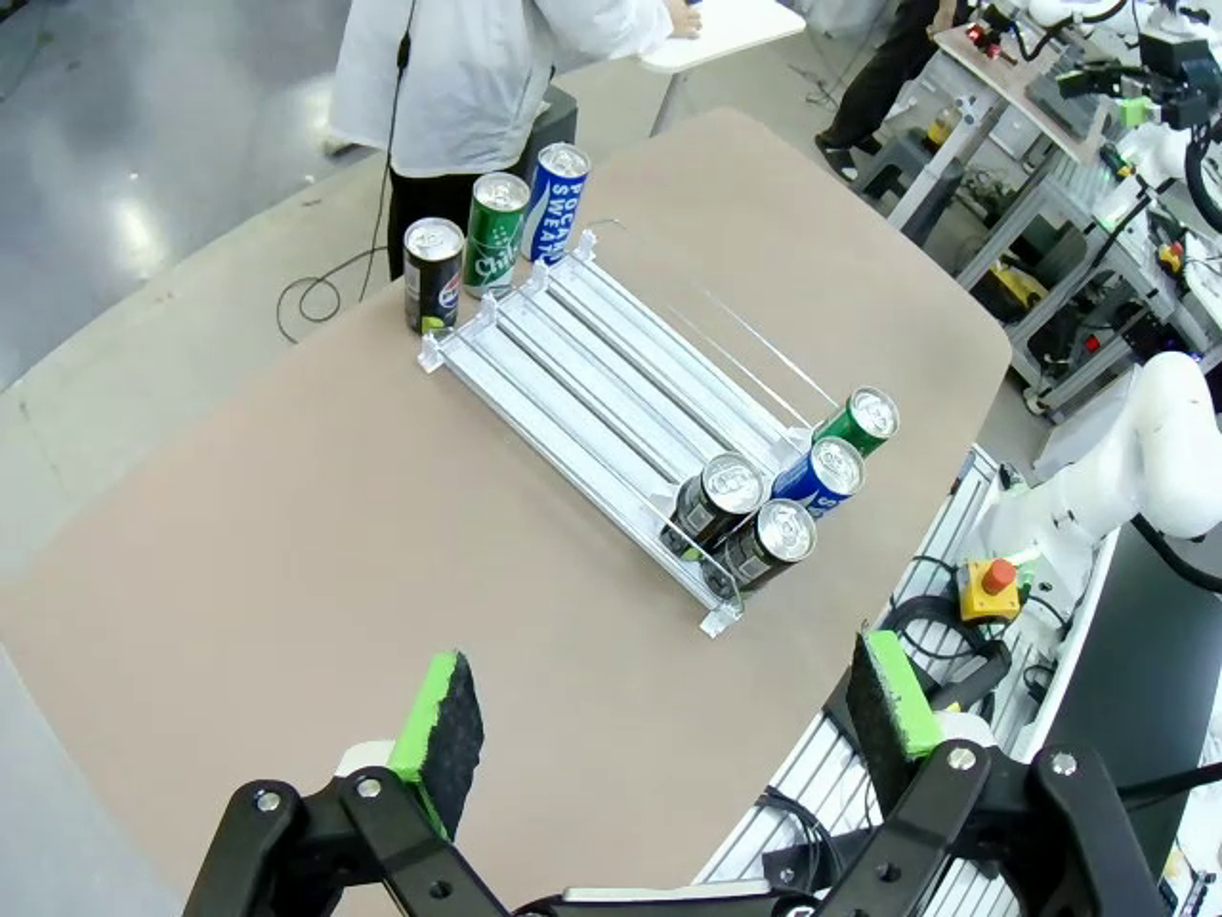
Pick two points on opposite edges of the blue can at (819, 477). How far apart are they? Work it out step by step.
True span ≈ 4.5 cm
Edges: (803, 460), (841, 501)
Span in the image = √((841 − 803)² + (501 − 460)²) = 56 px
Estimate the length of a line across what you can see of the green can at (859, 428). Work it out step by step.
True span ≈ 4.5 cm
Edges: (840, 409), (877, 446)
Span in the image = √((877 − 840)² + (446 − 409)²) = 52 px
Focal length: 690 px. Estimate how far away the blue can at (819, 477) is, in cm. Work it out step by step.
Depth = focal length × true span ÷ span in the image = 690 × 4.5 ÷ 56 = 55.4 cm
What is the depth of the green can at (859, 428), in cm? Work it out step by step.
Depth = focal length × true span ÷ span in the image = 690 × 4.5 ÷ 52 = 59.7 cm
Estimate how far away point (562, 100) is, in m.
1.600
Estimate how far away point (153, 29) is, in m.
1.999
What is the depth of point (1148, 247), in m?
1.416
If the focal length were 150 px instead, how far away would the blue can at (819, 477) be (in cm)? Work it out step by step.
Depth = focal length × true span ÷ span in the image = 150 × 4.5 ÷ 56 = 12.1 cm
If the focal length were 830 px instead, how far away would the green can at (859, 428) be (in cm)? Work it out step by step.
Depth = focal length × true span ÷ span in the image = 830 × 4.5 ÷ 52 = 71.8 cm
